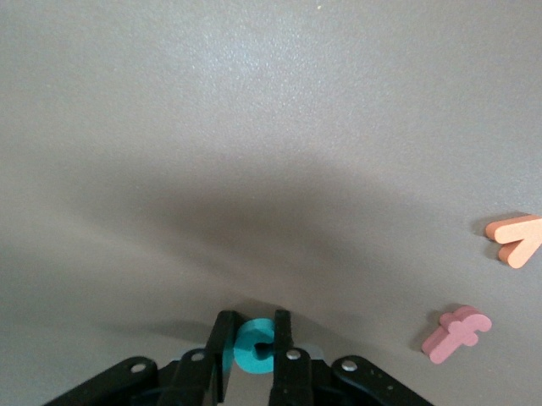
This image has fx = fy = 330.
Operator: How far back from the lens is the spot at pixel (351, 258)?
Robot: It's about 5.9 inches away.
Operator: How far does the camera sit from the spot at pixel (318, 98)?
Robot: That's 5.3 inches.
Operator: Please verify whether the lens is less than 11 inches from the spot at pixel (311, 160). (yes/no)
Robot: Yes
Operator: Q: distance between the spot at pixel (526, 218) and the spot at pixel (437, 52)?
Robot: Best guess: 3.3 inches.
